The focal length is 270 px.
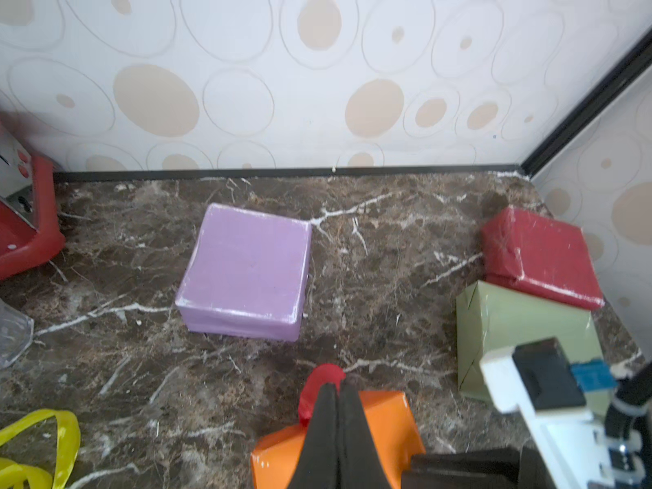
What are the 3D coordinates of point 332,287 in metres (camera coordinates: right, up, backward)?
(0.010, -0.060, -0.409)

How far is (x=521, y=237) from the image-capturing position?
407 millimetres

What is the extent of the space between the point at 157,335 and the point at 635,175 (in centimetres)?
80.8

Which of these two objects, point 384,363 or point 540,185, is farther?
point 540,185

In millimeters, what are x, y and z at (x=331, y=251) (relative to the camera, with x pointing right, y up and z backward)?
(9, -11, -437)

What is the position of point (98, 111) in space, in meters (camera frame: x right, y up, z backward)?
(-0.320, 0.176, -0.397)

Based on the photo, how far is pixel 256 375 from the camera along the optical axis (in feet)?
1.11

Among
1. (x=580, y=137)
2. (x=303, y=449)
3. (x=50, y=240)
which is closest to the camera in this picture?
(x=303, y=449)

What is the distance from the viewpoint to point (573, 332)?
0.35 metres

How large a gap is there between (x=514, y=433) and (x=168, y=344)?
45.3 centimetres

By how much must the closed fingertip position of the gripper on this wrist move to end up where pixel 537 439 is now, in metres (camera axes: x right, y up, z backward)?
(0.116, -0.053, -0.055)

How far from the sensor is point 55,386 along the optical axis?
30.8cm

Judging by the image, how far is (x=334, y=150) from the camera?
53.1 centimetres

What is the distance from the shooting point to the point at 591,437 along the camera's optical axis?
14.2 cm

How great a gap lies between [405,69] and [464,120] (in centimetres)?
17.8

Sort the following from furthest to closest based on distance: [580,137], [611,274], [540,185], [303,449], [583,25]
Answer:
[540,185] > [580,137] > [611,274] > [583,25] > [303,449]

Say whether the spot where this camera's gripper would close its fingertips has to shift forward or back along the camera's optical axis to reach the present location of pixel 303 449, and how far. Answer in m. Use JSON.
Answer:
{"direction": "back", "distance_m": 0.028}

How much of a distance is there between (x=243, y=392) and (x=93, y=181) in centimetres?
39.5

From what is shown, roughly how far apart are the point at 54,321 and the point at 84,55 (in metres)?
0.30

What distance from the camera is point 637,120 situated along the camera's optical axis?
0.46 meters

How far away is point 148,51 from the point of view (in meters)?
0.35

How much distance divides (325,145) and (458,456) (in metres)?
0.46

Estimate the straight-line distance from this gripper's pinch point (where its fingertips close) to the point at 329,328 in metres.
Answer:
0.29

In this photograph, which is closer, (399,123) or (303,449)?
(303,449)

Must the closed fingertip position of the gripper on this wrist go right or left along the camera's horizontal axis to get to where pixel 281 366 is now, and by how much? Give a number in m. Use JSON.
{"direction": "left", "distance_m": 0.059}

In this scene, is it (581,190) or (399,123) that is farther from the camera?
(581,190)

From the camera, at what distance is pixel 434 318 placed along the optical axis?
0.41m
